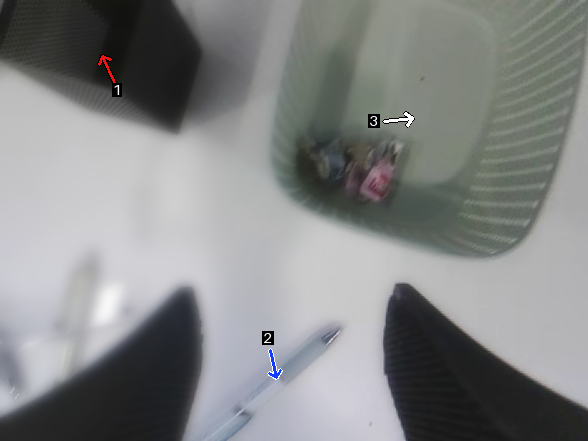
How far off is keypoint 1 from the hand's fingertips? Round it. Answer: 29 cm
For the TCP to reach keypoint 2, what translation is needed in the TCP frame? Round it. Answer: 1 cm left; 17 cm down; 14 cm forward
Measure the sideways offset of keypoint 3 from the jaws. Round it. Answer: 9 cm right
